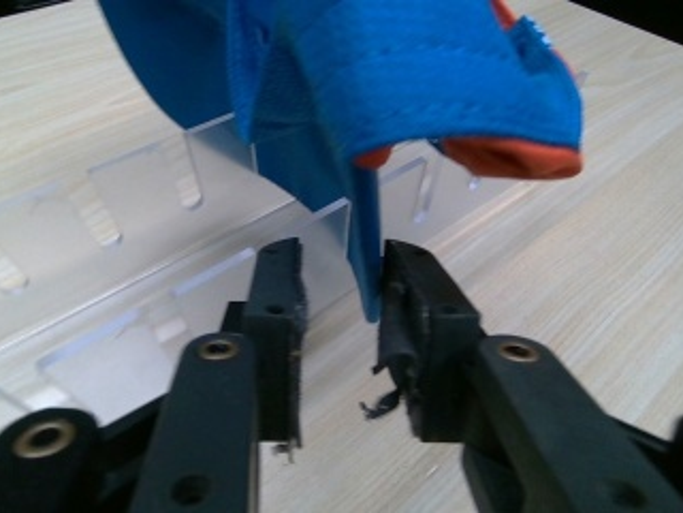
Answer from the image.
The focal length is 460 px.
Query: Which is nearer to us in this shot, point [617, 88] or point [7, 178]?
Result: Point [7, 178].
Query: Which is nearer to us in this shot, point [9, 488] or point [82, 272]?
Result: Point [9, 488].
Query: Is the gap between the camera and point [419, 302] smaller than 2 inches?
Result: No.
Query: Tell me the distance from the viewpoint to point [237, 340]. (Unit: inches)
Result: About 2.8 inches.
